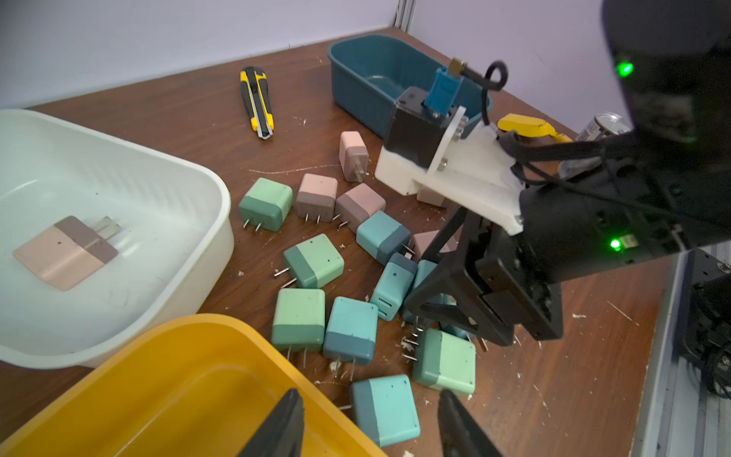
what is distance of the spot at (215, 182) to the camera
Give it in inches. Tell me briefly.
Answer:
I'd say 8.9 inches.
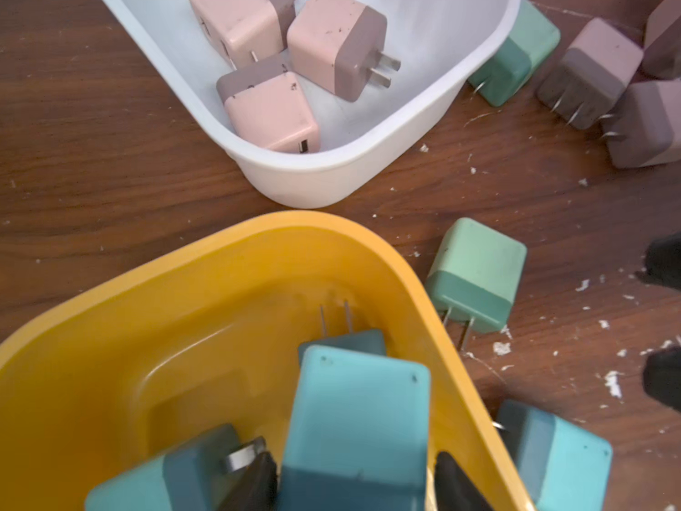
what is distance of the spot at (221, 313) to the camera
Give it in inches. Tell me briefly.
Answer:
I'd say 6.1 inches.
